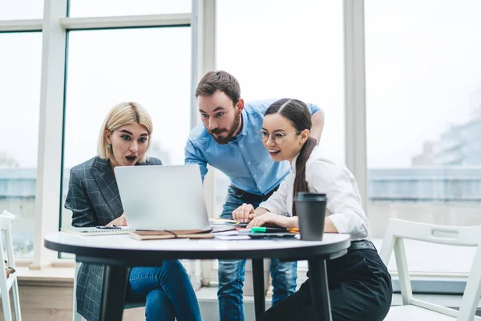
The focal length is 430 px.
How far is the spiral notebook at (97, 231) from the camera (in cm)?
122.4
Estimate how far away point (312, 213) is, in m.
0.973
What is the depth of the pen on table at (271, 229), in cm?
115.1
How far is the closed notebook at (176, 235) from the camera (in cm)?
105.0
